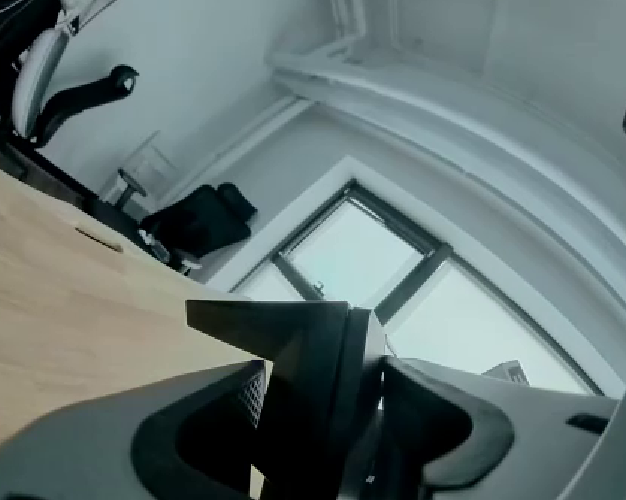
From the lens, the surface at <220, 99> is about 169.2 cm away.
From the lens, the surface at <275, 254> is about 176.5 cm away.
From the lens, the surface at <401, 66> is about 174.5 cm away.
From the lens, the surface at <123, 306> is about 31.1 cm away.
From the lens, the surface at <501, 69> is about 122.9 cm away.
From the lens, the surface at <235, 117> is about 188.7 cm away.
